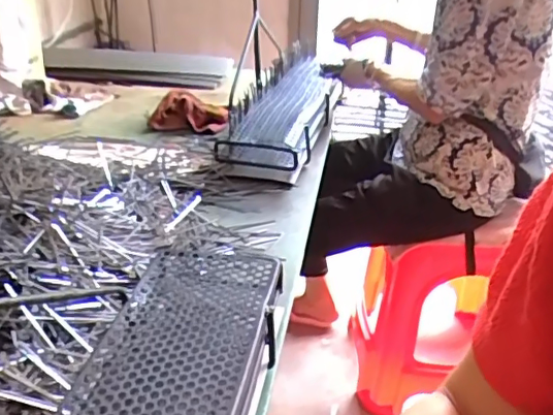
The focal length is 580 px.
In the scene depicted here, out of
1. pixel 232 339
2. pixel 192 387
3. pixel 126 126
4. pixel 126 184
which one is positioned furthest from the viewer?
pixel 126 126

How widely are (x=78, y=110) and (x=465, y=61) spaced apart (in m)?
0.937

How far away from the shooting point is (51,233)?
74.0cm

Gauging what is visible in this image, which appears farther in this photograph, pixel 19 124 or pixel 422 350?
pixel 422 350

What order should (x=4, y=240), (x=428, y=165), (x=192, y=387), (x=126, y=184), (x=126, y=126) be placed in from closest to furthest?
(x=192, y=387) < (x=4, y=240) < (x=126, y=184) < (x=428, y=165) < (x=126, y=126)

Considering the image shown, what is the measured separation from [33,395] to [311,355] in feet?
3.316

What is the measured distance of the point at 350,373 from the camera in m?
1.461

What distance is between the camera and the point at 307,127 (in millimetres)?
1148

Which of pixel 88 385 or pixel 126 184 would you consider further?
pixel 126 184

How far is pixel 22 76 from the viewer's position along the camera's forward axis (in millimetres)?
1449

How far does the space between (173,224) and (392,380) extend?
2.422 ft

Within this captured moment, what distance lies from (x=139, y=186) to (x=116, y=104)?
0.518 metres

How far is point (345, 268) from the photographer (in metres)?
1.656

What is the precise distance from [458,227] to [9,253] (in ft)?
2.697

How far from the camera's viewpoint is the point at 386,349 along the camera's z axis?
1354 mm

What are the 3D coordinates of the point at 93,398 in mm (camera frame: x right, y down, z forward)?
(-152, 159, 480)

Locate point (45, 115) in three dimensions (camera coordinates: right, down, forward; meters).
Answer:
(-0.564, -0.226, 1.411)

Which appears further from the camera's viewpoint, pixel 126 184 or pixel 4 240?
pixel 126 184

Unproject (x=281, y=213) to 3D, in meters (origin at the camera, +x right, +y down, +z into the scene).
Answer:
(0.008, 0.009, 0.954)

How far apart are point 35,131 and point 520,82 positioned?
1074 mm

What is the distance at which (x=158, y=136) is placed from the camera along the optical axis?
1.250 metres

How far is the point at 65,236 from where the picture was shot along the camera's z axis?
743 mm

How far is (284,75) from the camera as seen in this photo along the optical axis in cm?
139.6
